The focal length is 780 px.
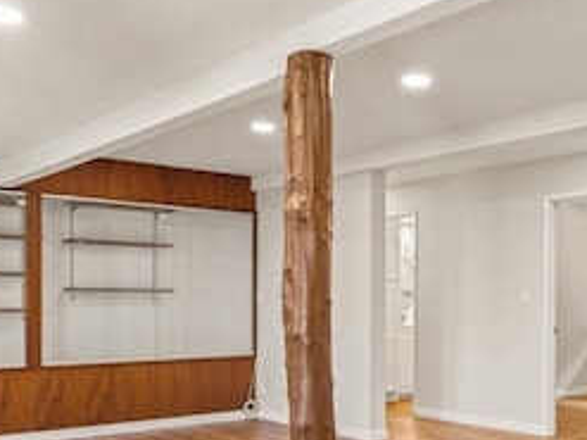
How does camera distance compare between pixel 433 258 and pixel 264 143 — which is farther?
pixel 433 258

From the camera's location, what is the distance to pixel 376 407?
6599 millimetres

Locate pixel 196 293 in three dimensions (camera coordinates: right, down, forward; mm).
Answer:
(-943, 764, 8077)

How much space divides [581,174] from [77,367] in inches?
187

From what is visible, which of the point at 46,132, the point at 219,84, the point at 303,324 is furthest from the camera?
the point at 46,132

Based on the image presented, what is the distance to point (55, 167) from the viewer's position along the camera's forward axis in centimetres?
635

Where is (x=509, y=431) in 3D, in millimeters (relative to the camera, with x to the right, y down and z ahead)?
(1937, 1897, 6639)

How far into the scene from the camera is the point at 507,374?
681cm

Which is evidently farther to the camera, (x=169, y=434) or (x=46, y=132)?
(x=169, y=434)

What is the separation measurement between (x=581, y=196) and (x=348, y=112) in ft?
7.98

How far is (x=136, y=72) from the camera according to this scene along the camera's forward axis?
14.6 ft

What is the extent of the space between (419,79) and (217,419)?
15.3ft

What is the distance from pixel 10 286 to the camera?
7.33 m

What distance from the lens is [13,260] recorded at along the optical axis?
741cm

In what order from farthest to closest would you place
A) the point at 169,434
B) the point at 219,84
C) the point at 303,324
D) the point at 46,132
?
the point at 169,434, the point at 46,132, the point at 219,84, the point at 303,324

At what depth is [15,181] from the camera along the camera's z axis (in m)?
6.99

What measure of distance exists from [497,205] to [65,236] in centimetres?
399

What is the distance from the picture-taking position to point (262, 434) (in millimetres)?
7049

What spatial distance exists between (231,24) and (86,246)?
14.9 ft

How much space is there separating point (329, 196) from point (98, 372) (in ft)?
15.4

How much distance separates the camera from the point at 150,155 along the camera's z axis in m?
7.23

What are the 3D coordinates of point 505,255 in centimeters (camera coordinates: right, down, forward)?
(196, 33, 698)
